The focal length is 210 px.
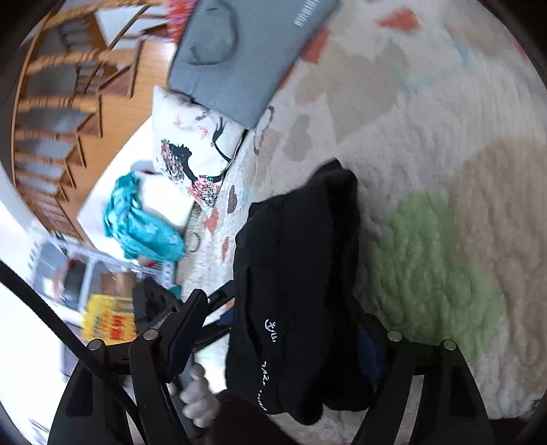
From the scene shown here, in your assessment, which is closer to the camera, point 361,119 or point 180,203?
point 361,119

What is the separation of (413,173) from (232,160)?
1.710ft

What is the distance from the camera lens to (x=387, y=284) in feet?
0.348

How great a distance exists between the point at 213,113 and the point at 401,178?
503 mm

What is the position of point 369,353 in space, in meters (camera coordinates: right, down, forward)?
(0.041, 0.049, 0.071)

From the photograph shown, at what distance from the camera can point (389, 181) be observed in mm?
117

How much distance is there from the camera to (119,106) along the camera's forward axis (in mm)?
546

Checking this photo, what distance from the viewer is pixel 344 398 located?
8.5 centimetres

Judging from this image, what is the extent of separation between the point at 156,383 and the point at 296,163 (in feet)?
0.774

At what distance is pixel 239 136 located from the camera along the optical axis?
0.491 metres

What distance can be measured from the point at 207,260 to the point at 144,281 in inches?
15.82

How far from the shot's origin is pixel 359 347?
0.265 ft

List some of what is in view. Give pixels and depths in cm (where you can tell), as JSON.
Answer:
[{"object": "pants", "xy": [297, 281]}, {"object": "printed pillow", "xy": [195, 151], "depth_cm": 52.5}]

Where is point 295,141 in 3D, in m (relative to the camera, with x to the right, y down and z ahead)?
(0.031, -0.119, 0.245)

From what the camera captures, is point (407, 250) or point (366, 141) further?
point (366, 141)

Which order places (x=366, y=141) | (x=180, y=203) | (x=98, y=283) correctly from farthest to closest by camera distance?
(x=98, y=283) → (x=180, y=203) → (x=366, y=141)

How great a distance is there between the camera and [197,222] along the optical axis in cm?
80.0

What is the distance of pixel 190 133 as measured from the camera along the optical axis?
0.495 m
